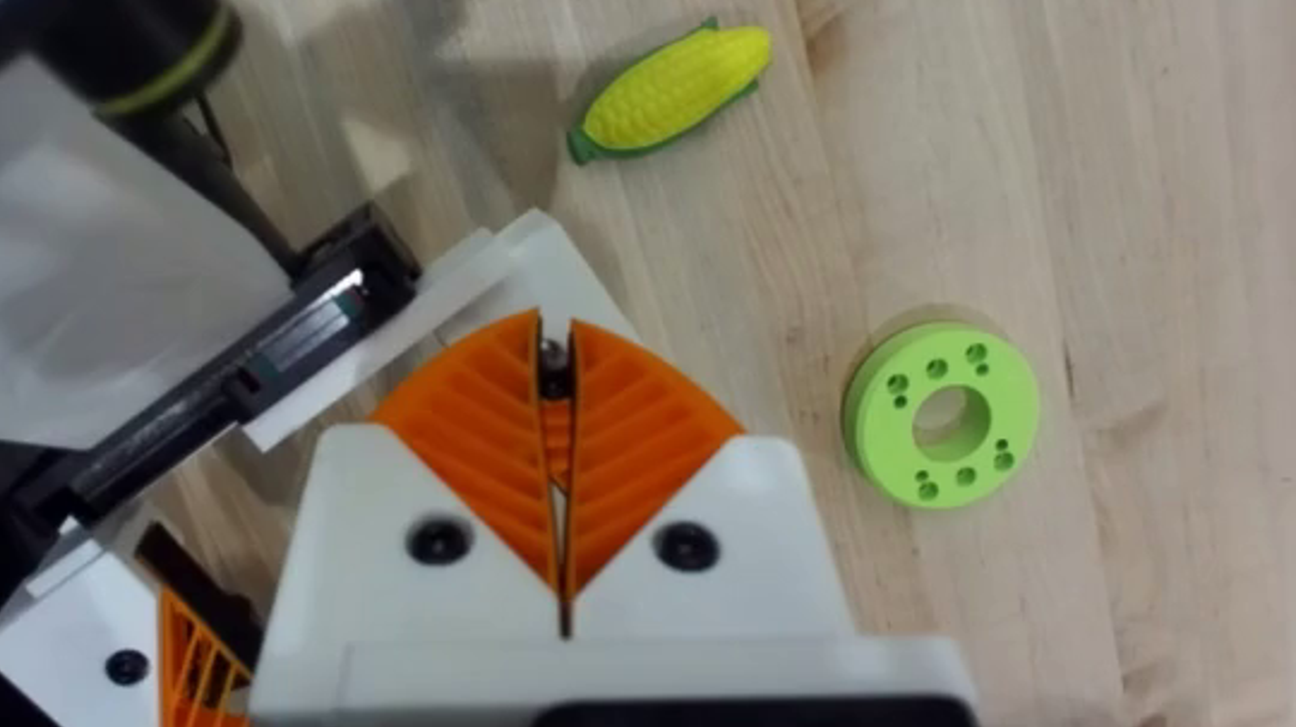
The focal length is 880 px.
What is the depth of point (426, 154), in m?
0.373
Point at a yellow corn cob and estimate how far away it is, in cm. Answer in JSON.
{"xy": [680, 85], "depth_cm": 34.8}
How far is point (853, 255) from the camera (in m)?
0.401
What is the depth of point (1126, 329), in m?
0.423
